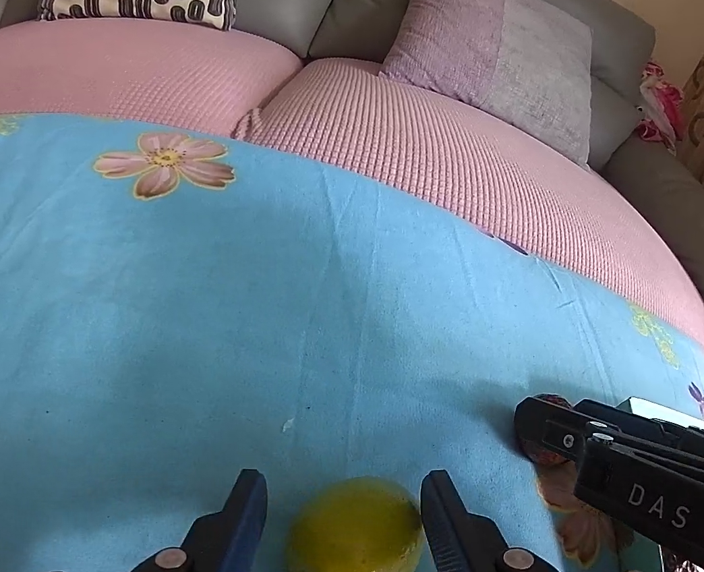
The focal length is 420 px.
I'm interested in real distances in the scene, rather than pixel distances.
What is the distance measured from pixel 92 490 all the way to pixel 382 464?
105 millimetres

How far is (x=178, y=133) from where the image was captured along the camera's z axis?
263 mm

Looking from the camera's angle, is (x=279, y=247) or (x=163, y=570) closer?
(x=163, y=570)

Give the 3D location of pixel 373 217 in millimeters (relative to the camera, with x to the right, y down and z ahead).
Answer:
(14, -43, 259)

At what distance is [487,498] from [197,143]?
0.882 feet

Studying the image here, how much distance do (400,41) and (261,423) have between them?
662mm

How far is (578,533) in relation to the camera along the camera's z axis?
14.9cm

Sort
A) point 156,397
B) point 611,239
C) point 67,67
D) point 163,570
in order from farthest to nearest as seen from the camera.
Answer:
point 611,239, point 67,67, point 156,397, point 163,570

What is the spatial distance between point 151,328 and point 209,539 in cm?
10.3

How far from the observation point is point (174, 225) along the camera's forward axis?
0.642 feet

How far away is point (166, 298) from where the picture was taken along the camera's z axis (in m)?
0.163

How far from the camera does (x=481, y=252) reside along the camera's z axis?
0.281 meters

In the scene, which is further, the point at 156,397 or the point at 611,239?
the point at 611,239

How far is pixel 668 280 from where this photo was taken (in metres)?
0.465

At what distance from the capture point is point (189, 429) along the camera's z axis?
128 millimetres

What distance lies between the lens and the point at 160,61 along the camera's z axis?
1.304ft

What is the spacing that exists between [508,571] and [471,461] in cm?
10.2

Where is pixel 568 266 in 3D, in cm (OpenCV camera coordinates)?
(21.7, -2.8, 37.8)

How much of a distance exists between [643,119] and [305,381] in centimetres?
116.1

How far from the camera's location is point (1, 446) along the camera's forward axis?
0.094 m

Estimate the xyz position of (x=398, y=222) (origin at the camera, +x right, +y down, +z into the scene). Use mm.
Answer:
(30, -41, 265)

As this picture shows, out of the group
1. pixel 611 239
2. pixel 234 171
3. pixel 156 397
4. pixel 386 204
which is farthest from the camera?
pixel 611 239

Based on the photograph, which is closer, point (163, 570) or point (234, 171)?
point (163, 570)
